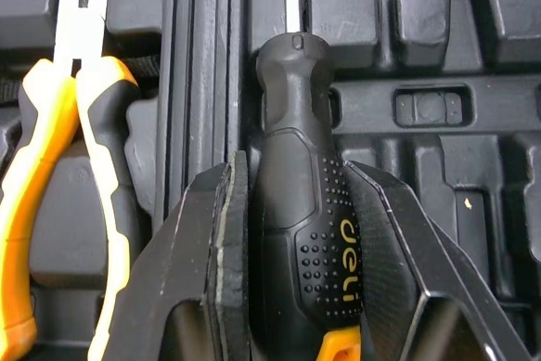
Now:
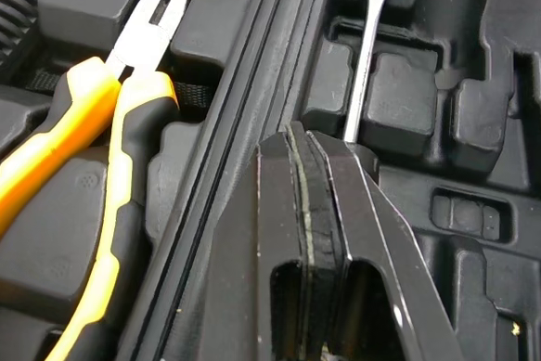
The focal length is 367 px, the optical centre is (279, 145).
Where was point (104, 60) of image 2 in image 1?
[51, 60]
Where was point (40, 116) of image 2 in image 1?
[17, 131]
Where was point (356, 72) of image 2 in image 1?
out of view
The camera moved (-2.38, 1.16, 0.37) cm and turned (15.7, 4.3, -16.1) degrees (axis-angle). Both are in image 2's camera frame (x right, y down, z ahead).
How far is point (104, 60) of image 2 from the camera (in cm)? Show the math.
Match in image 1: (51, 60)
Lens distortion: small
Without the rotation = (51, 60) rotated by (-15.7, -4.3, 16.1) degrees = (43, 96)
Disparity in x = 43 − 104 = -61 px
Pixels from centre = 43 − 279 = -236 px
Depth = (focal length × move right − pixels from centre × move ahead) ÷ disparity = (367 × (-2.38) − (-236) × 0.37) ÷ (-61) = (-873.46 − (-87.32)) ÷ (-61) = -786.14 ÷ (-61) = 12.9 cm
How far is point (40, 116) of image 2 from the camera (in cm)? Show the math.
Match in image 1: (17, 131)
Lens distortion: small
Without the rotation = (17, 131) rotated by (-15.7, -4.3, 16.1) degrees = (-26, 152)
Disparity in x = -26 − 40 = -66 px
Pixels from centre = -26 − 279 = -305 px
Depth = (focal length × move right − pixels from centre × move ahead) ÷ disparity = (367 × (-2.38) − (-305) × 0.37) ÷ (-66) = (-873.46 − (-112.85)) ÷ (-66) = -760.61 ÷ (-66) = 11.5 cm
